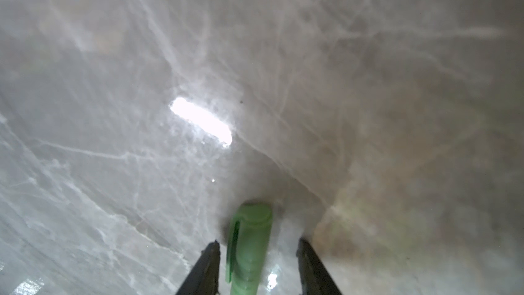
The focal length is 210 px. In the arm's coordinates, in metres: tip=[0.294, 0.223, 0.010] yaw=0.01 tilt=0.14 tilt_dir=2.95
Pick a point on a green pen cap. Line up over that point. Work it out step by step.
Green pen cap: pixel (250, 228)
Where the gripper would land: (257, 254)
Gap right in the image: about -0.003 m
Gap up in the image: about 0.019 m
Image right, in the arm's axes = (cos(yaw), sin(yaw)) = (cos(0.01), sin(0.01)) = (1.000, 0.010)
Image up, in the arm's axes = (-sin(yaw), cos(yaw)) = (-0.010, 1.000)
Move = gap right * image right + gap up * image up = -0.003 * (1.000, 0.010) + 0.019 * (-0.010, 1.000) = (-0.003, 0.019) m
Goal = tip + move = (0.294, 0.223) + (-0.003, 0.019) = (0.291, 0.242) m
Distance to move = sqrt((-0.003)^2 + 0.019^2) = 0.019 m
Lined up before the move (within 0.02 m)? 0.019 < 0.02, so yes
